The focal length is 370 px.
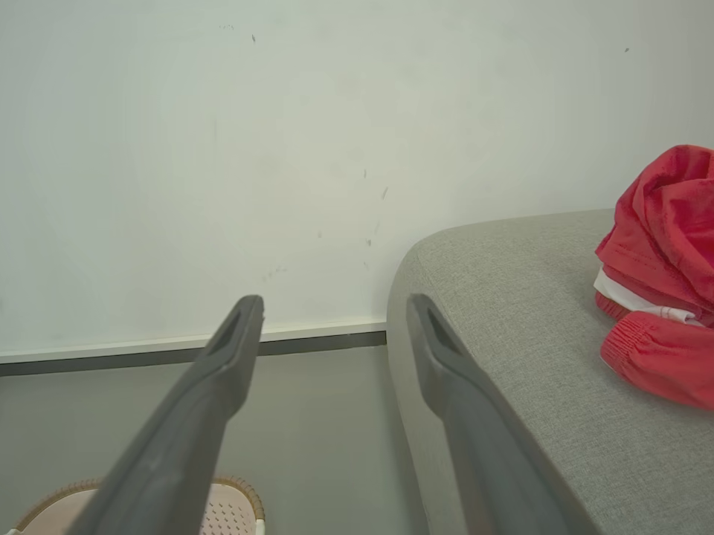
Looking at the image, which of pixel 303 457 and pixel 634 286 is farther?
pixel 303 457

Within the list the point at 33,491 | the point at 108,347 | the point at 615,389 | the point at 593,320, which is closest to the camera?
the point at 615,389

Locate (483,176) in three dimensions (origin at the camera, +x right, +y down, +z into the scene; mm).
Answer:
(215, -155, 627)

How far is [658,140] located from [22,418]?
1299mm

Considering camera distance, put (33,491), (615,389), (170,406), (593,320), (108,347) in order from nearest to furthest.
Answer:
1. (170,406)
2. (615,389)
3. (593,320)
4. (33,491)
5. (108,347)

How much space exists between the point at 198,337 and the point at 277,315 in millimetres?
176

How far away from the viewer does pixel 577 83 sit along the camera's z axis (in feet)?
1.864

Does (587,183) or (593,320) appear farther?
(587,183)

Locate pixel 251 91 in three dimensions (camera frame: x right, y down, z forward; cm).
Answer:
(-15.9, -26.4, 54.7)

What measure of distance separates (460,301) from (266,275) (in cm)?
42.2

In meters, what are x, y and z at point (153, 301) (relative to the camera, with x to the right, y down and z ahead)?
(-0.408, 0.067, 0.698)

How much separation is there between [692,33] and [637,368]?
61.6cm

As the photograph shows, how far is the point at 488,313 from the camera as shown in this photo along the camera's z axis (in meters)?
0.344

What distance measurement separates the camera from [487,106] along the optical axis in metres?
0.577

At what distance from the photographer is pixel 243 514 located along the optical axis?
0.398 meters

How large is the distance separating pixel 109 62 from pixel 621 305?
0.695 meters

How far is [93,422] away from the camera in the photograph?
64.5 cm

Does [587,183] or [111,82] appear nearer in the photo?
[111,82]

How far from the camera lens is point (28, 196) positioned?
592 mm

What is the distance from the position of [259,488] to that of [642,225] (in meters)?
0.586

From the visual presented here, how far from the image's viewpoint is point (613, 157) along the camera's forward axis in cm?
62.4

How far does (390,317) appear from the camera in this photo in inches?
21.26

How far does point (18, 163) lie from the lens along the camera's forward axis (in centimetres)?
56.8
